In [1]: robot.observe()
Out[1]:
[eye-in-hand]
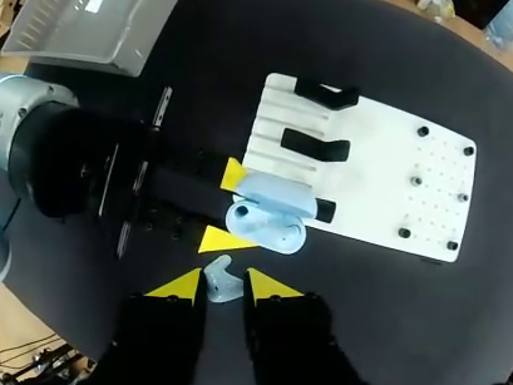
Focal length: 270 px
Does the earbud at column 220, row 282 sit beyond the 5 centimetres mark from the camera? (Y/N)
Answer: Y
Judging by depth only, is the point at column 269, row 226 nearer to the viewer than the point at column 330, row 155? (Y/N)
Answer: Y
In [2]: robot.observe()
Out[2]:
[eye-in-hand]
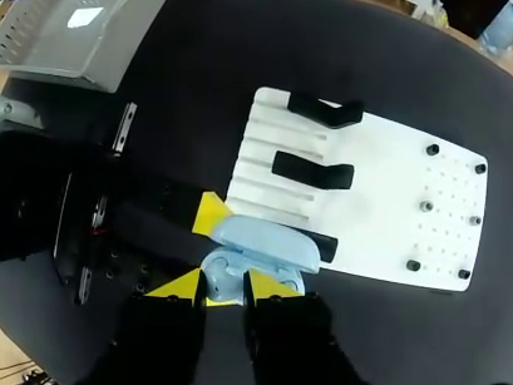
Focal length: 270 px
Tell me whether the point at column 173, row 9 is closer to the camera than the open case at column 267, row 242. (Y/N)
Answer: N
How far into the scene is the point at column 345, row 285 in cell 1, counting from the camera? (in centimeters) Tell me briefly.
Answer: About 27.8 centimetres.
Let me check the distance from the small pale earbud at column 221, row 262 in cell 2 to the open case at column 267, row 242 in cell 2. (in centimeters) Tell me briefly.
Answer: approx 2.8 centimetres
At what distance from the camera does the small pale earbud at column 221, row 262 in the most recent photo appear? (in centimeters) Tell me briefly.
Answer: I'd estimate 12.2 centimetres.
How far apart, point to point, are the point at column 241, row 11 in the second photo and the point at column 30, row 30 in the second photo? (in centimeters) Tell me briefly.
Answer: Close to 42.3 centimetres.
